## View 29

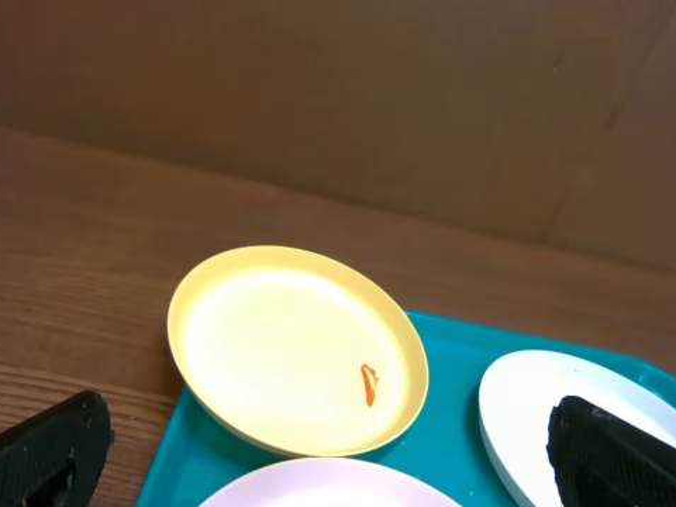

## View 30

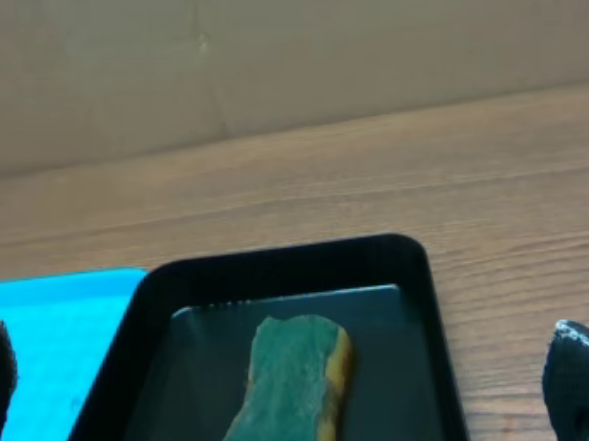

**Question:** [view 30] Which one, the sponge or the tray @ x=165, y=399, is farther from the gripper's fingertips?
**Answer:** The tray

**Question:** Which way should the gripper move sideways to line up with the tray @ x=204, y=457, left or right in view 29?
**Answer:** Left

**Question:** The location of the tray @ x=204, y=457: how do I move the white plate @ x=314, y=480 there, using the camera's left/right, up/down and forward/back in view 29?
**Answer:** Left by 63 mm, then up by 6 mm, then forward by 15 mm

